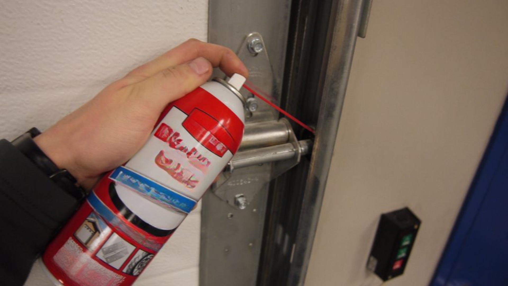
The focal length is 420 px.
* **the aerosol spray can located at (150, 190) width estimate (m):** 0.058
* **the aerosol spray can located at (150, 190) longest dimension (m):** 0.191
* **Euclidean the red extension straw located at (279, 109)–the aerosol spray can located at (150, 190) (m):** 0.135
